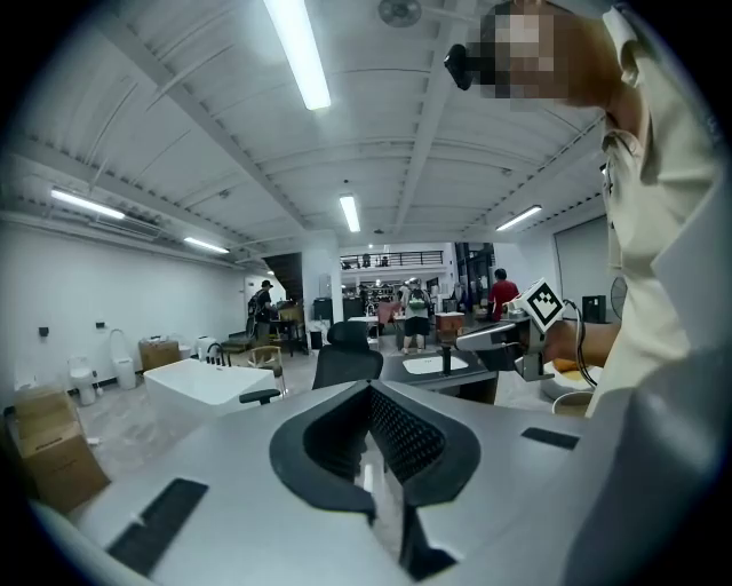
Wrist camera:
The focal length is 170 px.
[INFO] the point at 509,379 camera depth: 196.8 cm.
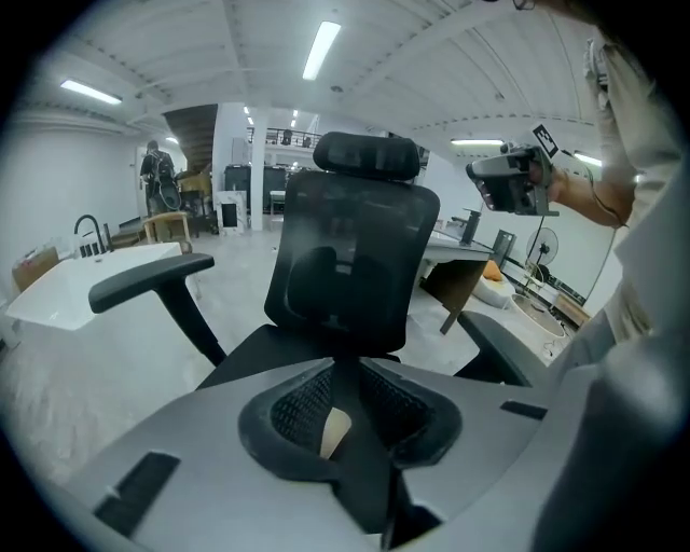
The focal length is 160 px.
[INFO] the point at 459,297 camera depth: 105.8 cm.
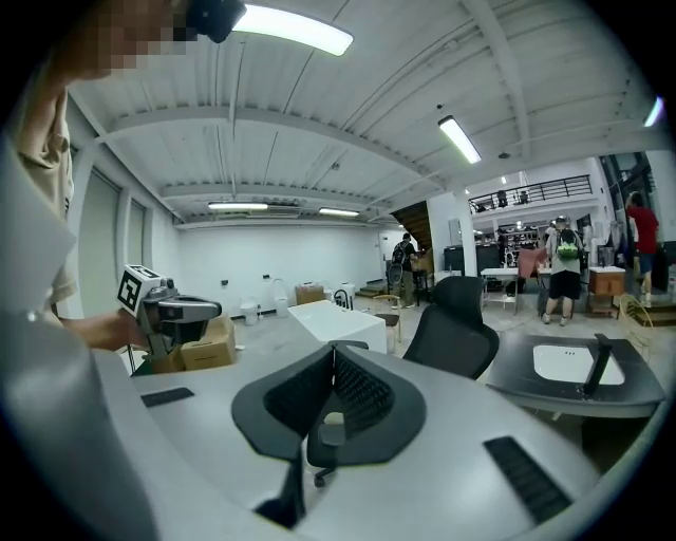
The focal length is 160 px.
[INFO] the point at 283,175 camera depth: 268.2 cm.
